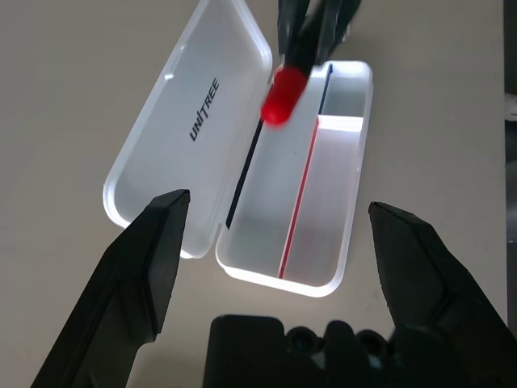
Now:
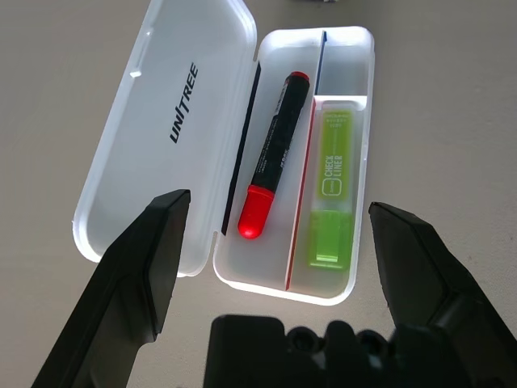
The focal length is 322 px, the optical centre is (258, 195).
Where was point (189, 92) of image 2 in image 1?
[209, 101]
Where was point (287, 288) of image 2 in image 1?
[280, 277]
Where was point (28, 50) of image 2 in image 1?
[73, 68]
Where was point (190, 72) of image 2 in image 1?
[212, 85]
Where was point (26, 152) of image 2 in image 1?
[60, 151]
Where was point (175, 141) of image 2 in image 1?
[194, 139]
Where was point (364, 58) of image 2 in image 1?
[363, 87]
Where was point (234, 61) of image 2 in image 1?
[250, 81]
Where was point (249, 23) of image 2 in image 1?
[266, 54]
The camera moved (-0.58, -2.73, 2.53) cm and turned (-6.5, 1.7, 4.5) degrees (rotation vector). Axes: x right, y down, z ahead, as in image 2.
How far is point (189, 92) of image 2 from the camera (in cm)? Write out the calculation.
In image 1: (209, 101)
Lens distortion: small
Without the rotation = (209, 101) rotated by (6.5, -1.7, -4.5) degrees = (188, 64)
Shift in y = 64 - 92 = -28 px
Pixels from centre = 64 - 195 = -131 px
Depth = (focal length × move down - pixels from centre × move ahead) / shift = (322 × (-2.73) - (-131) × 2.53) / (-28) = (-879.06 - (-331.43)) / (-28) = -547.63 / (-28) = 19.6 cm
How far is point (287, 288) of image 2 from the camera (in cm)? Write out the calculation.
In image 1: (280, 277)
Lens distortion: small
Without the rotation = (280, 277) rotated by (6.5, -1.7, -4.5) degrees = (275, 237)
Shift in y = 237 - 288 = -51 px
Pixels from centre = 237 - 195 = 42 px
Depth = (focal length × move down - pixels from centre × move ahead) / shift = (322 × (-2.73) - 42 × 2.53) / (-51) = (-879.06 - 106.26) / (-51) = -985.32 / (-51) = 19.3 cm
